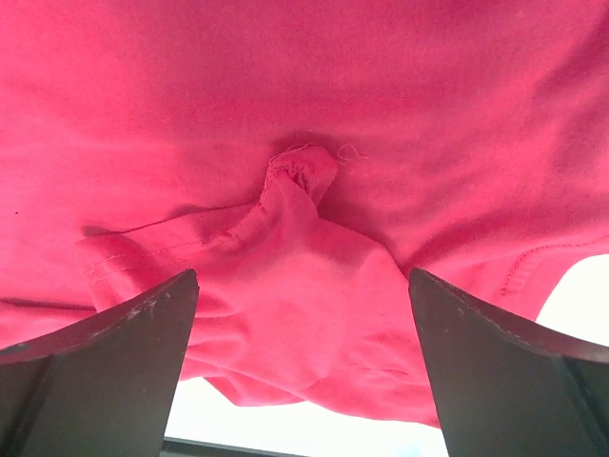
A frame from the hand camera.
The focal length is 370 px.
[request] I'm wondering how far pixel (507, 257) is from pixel (108, 41).
A) 328 mm
B) 574 mm
C) 188 mm
[reply] C)
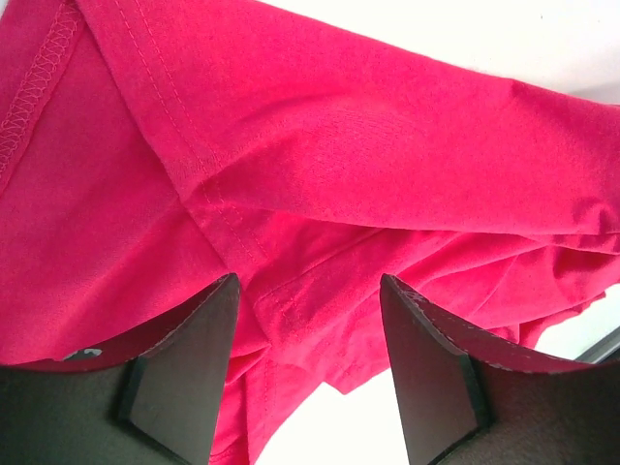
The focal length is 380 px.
[request] I'm wondering how far pixel (127, 168) is from pixel (491, 42).
A) 373 mm
B) 201 mm
[reply] B)
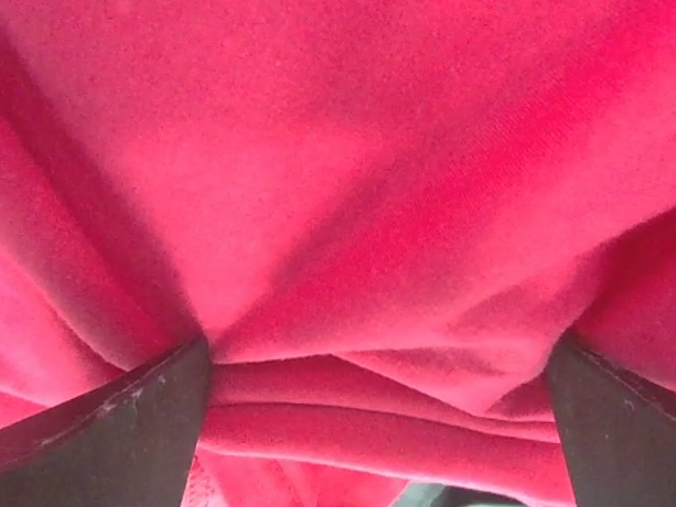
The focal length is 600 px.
[request] I'm wondering how far pixel (136, 300) is from pixel (61, 31).
A) 54 mm
B) 108 mm
C) 427 mm
D) 215 mm
[reply] A)
